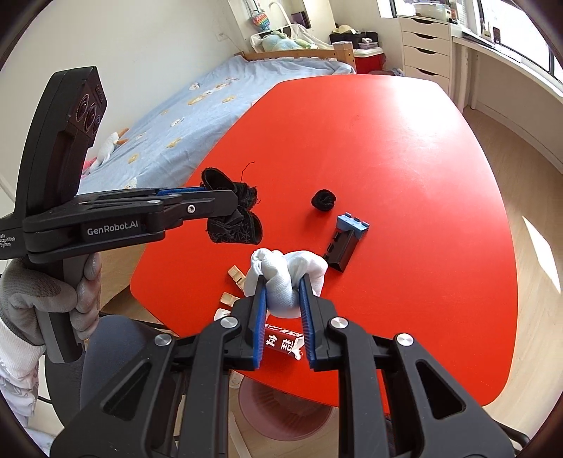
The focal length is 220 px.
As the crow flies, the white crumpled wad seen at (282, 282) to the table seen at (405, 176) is 0.237 meters.
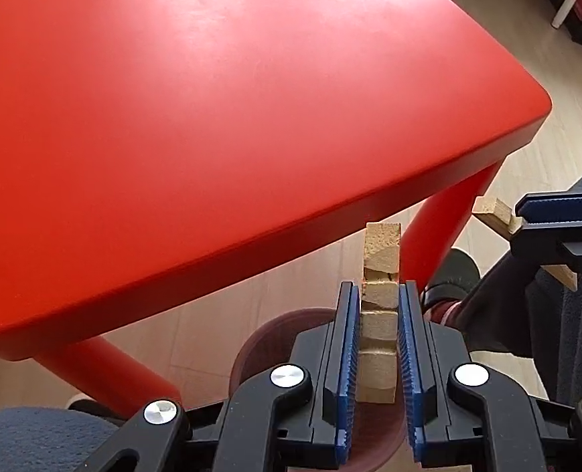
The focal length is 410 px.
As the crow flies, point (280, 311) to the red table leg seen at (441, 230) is 0.316 meters.
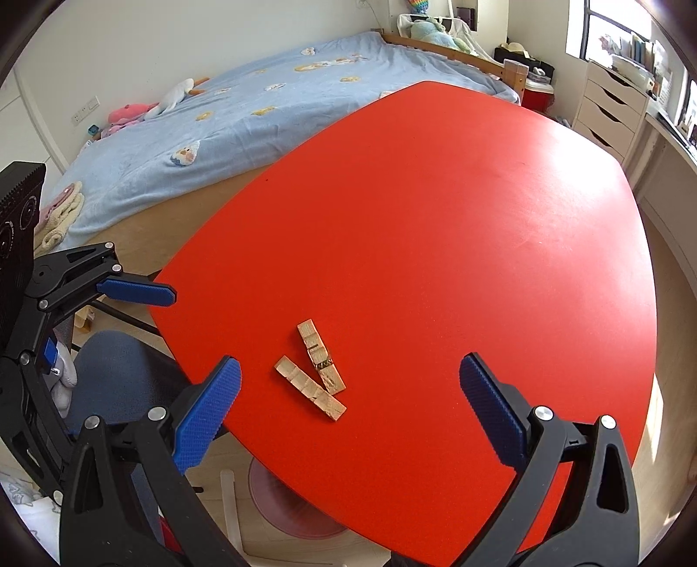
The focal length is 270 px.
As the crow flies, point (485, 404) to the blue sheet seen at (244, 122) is 0.691 meters.
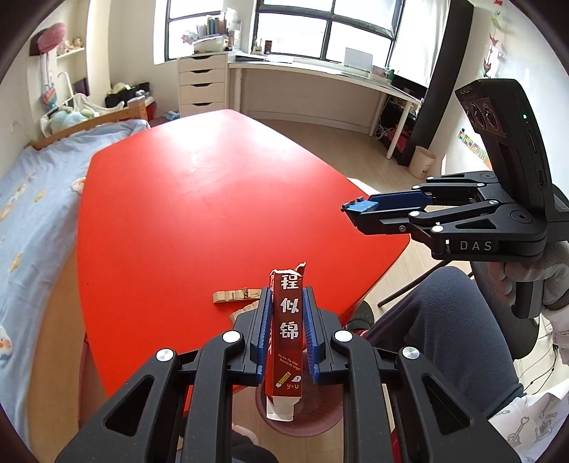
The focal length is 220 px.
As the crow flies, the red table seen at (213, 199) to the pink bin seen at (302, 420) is 0.582 meters.
